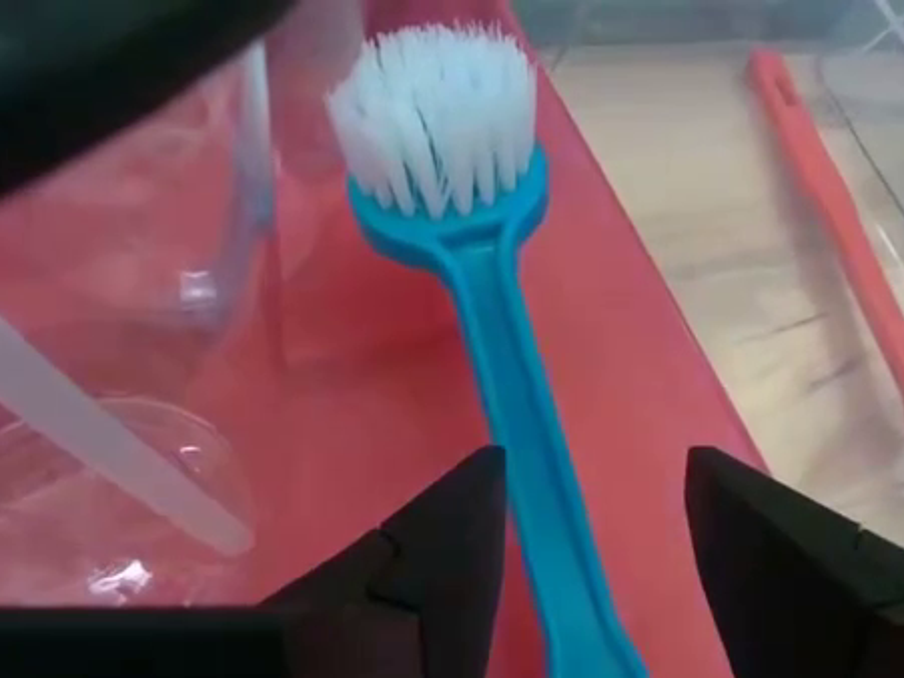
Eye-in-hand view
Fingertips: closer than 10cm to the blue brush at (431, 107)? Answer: Yes
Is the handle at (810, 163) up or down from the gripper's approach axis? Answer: Up
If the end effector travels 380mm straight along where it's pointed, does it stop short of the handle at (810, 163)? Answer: No
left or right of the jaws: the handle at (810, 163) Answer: Right
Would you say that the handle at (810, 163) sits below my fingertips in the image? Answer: No
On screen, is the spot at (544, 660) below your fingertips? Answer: Yes
